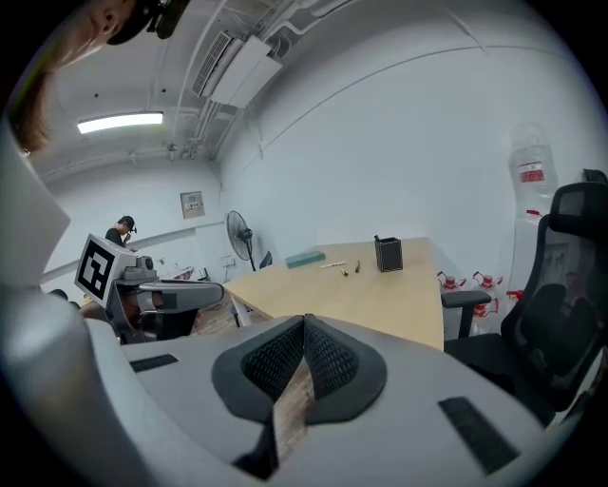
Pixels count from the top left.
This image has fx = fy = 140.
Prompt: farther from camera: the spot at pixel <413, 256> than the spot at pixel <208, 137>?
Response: No

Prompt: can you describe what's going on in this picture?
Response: it's a wide fisheye view of a white-walled room, with a gripper's dark textured fingers in the foreground. a light wood table with a few small items on it sits ahead, next to a black office chair and some big plastic bottles. in the background there's a standing fan and a person in dark clothes and a cap.

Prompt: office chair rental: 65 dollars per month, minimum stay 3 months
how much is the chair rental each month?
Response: the chair rental is 65 dollars per month.

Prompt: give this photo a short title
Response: gripper facing a wooden table

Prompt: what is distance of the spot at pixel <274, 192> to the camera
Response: 175 cm

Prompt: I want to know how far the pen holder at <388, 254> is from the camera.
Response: 50 cm

